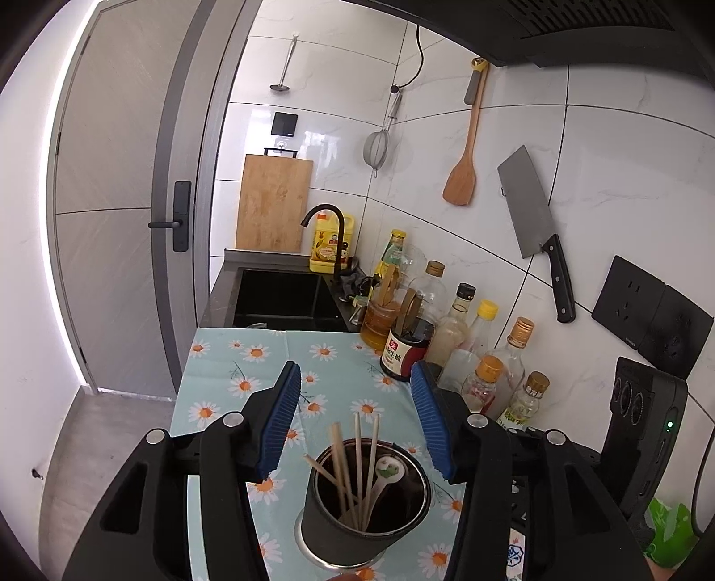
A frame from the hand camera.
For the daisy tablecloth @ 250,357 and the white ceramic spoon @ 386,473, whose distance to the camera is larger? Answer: daisy tablecloth
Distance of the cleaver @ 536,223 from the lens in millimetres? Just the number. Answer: 350
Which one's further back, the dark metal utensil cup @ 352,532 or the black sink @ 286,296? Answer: black sink
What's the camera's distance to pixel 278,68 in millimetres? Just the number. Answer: 710
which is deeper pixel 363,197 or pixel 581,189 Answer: pixel 363,197
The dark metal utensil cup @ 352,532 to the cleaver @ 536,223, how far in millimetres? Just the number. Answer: 448
